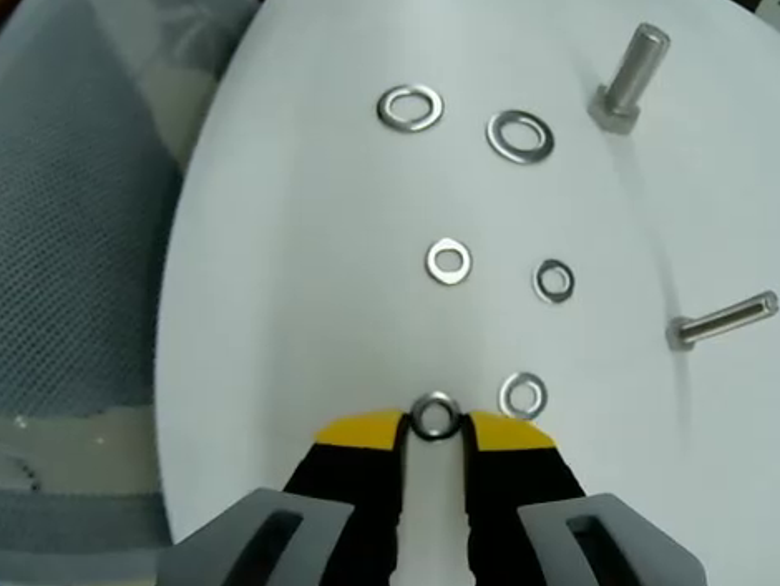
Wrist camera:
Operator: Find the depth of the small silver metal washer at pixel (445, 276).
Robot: about 141mm
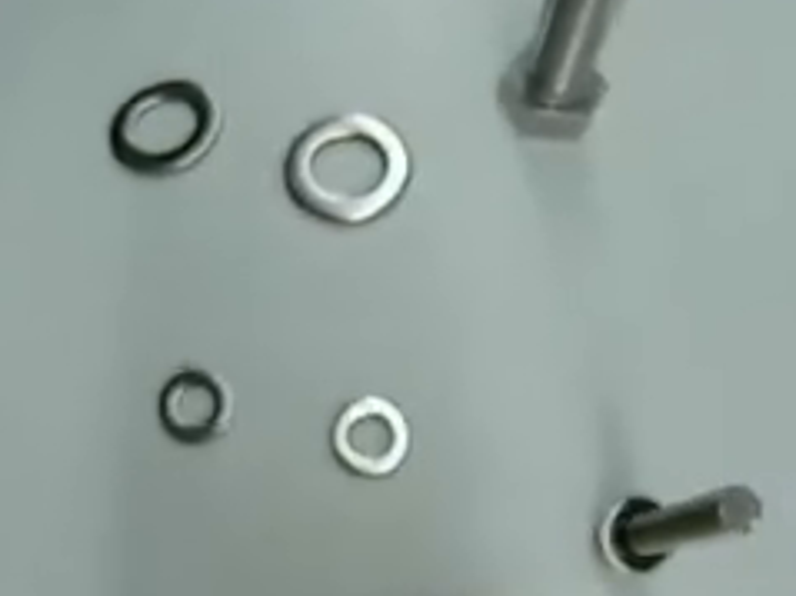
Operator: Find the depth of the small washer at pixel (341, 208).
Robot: about 194mm
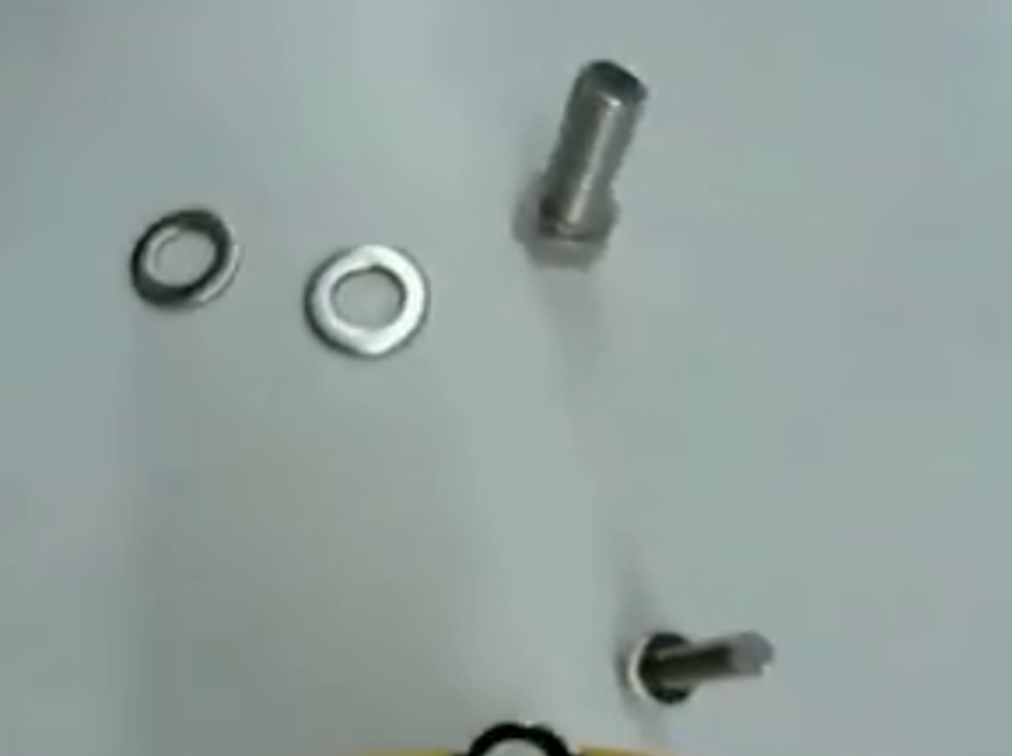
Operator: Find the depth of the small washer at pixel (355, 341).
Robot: about 208mm
